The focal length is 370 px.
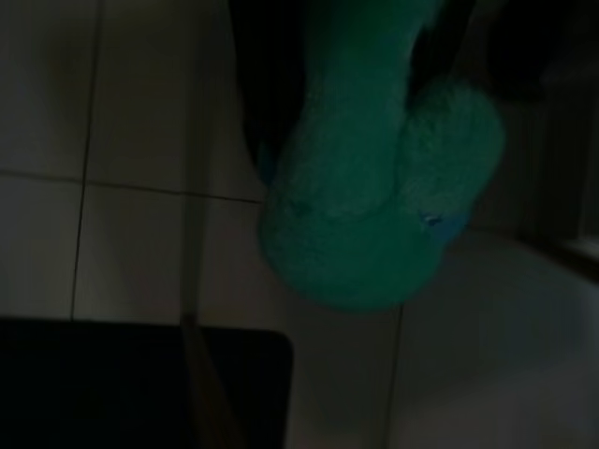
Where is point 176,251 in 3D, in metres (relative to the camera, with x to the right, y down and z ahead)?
(-0.194, 0.030, 0.582)

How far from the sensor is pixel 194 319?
598 millimetres

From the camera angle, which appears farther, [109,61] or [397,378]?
[397,378]

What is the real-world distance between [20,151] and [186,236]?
10.41 inches

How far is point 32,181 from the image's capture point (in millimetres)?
539

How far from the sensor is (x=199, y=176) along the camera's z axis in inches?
22.45

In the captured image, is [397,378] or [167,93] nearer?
[167,93]

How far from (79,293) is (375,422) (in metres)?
0.558

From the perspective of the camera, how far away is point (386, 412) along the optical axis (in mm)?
684

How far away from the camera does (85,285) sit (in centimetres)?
56.6

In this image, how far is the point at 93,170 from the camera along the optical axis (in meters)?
0.549

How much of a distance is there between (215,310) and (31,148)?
362mm

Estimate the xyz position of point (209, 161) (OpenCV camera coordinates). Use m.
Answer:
(-0.139, -0.109, 0.570)

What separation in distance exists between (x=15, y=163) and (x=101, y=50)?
0.678ft

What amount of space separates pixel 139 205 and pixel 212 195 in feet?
0.365

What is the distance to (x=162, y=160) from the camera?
560 millimetres

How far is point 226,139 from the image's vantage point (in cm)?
56.9

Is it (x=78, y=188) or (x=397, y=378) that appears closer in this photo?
(x=78, y=188)

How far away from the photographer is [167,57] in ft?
1.788

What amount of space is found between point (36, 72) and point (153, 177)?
0.706 feet

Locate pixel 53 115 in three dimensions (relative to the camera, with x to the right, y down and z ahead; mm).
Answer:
(-358, -170, 533)
